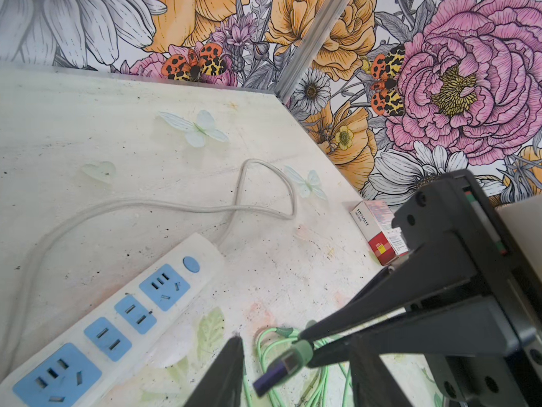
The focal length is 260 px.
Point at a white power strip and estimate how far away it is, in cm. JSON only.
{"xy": [107, 337], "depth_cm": 20.1}
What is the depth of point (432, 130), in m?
0.648
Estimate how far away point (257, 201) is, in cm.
44.5
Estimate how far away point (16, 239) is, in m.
0.227
